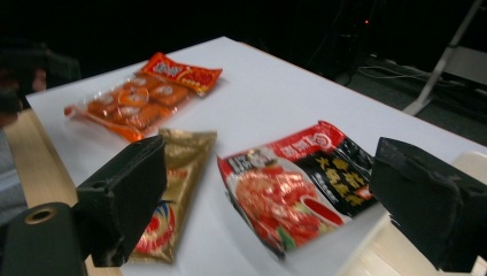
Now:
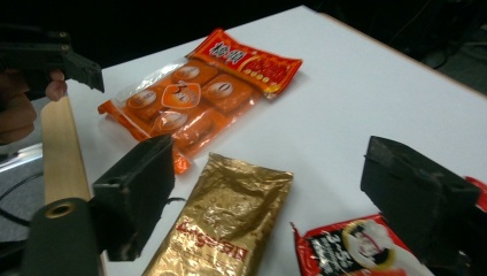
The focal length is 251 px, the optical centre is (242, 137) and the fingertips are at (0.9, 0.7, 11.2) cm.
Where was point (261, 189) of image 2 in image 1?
[196, 144]
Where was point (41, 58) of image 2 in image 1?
[28, 60]
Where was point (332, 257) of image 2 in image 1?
[240, 165]
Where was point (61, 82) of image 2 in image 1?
[43, 77]
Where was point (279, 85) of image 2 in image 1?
[207, 86]
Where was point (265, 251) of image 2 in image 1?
[200, 174]
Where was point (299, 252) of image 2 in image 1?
[220, 166]
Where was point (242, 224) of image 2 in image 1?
[183, 160]
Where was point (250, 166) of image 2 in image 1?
[188, 132]
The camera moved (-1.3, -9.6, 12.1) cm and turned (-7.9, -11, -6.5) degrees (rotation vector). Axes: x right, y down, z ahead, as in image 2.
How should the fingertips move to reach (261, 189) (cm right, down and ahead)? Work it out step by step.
Same point in image 1: (196, 144)
Lens distortion: small
With the camera's turn undone = (196, 144) rotated by (7.9, 11, 6.5) degrees = (246, 107)
Disparity in y = 107 − 189 = -82 px
Pixels from centre = 107 − 137 = -30 px
Depth = (focal length × move down − pixels from centre × move ahead) ÷ disparity = (251 × (-9.6) − (-30) × 12.1) ÷ (-82) = (-2409.6 − (-363)) ÷ (-82) = -2046.6 ÷ (-82) = 25.0 cm
Right of the camera = (x − centre x) × depth ÷ focal length = (261 − 242) × 25.0 ÷ 251 = 1.9 cm
Down from the camera = (y − centre y) × depth ÷ focal length = (189 − 137) × 25.0 ÷ 251 = 5.2 cm
Offset = (right, down, depth) − fingertips = (1.9, 5.2, 25.0) − (0.9, 0.7, 11.2) = (1.0, 4.5, 13.8) cm
Between the fingers? no
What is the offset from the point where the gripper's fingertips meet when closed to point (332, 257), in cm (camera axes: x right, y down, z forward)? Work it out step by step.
Same point in image 1: (240, 165)
Lens distortion: small
With the camera's turn undone = (240, 165) rotated by (7.9, 11, 6.5) degrees = (287, 133)
Disparity in y = 133 − 257 = -124 px
Pixels from centre = 133 − 137 = -4 px
Depth = (focal length × move down − pixels from centre × move ahead) ÷ disparity = (251 × (-9.6) − (-4) × 12.1) ÷ (-124) = (-2409.6 − (-48.4)) ÷ (-124) = -2361.2 ÷ (-124) = 19.0 cm
Right of the camera = (x − centre x) × depth ÷ focal length = (332 − 242) × 19.0 ÷ 251 = 6.8 cm
Down from the camera = (y − centre y) × depth ÷ focal length = (257 − 137) × 19.0 ÷ 251 = 9.1 cm
Offset = (right, down, depth) − fingertips = (6.8, 9.1, 19.0) − (0.9, 0.7, 11.2) = (5.9, 8.4, 7.8) cm
Between the fingers? no
